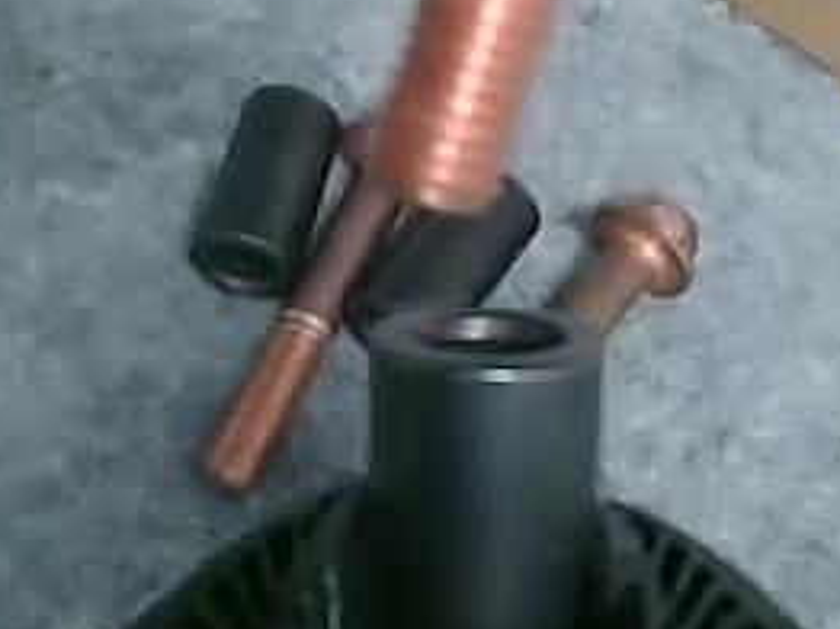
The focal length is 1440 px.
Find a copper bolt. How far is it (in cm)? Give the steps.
Position in the image: (646, 239)
Endpoints: (597, 250), (684, 285)
Apparent size = sqrt((684 - 597)^2 + (285 - 250)^2) = 94 px
Physical size ≈ 1.6 cm
Depth = focal length * physical size / apparent size = 1440 * 1.6 / 94 = 24.5 cm
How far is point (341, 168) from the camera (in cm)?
25.6
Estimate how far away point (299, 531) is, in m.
0.120
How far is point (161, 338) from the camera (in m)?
0.236
